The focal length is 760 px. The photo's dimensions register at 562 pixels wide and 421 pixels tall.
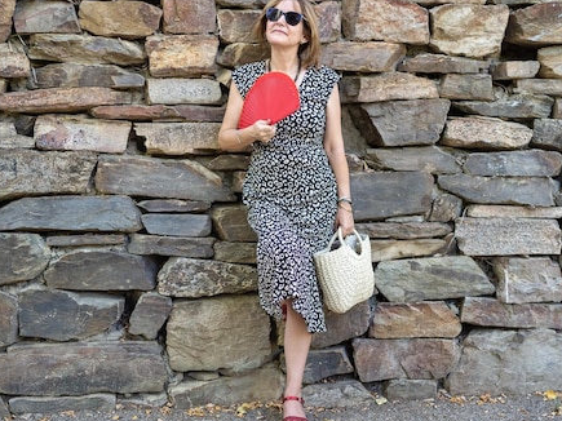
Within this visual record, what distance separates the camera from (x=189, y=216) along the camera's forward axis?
3.56 metres

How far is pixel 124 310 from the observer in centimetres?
364

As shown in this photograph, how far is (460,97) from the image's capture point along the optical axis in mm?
3606

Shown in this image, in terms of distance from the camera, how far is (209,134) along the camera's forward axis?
3.53m

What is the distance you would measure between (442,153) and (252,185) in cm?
95

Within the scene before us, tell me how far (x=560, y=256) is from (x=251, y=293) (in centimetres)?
152

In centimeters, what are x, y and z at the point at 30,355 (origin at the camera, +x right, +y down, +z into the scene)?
(-116, 67, 354)

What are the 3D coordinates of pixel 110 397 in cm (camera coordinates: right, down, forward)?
(-80, 88, 360)

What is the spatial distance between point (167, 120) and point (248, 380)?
4.31 ft

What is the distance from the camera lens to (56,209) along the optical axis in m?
3.49

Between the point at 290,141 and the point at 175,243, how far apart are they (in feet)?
2.40

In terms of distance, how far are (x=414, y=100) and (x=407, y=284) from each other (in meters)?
0.89

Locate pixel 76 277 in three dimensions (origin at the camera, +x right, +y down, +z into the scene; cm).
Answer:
(-94, 31, 353)

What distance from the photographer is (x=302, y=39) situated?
338cm

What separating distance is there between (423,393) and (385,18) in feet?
5.95

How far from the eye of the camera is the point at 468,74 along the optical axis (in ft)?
11.8

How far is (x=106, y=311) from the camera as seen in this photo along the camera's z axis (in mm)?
3546

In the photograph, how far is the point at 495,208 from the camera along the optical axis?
3.66m
